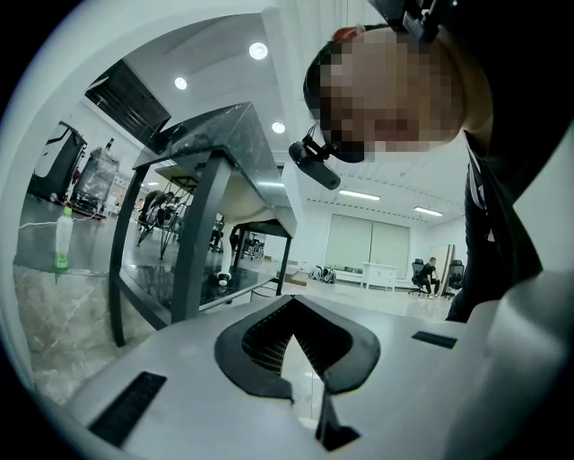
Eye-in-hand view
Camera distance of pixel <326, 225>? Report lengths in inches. 198.3 inches
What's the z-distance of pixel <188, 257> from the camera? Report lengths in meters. 0.198 meters
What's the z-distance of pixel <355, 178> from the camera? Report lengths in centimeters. 350.4 centimeters
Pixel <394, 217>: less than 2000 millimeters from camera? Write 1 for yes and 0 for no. 0
